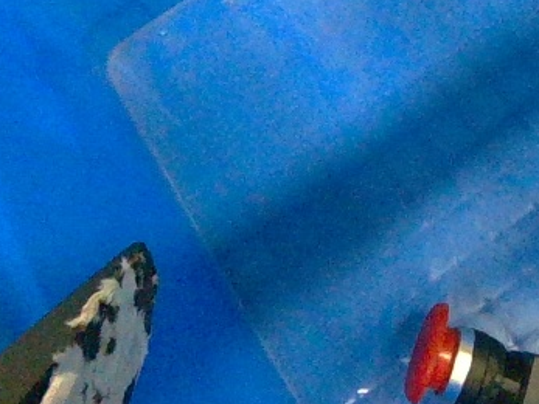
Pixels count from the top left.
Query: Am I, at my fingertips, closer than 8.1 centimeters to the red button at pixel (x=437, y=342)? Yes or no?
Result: No.
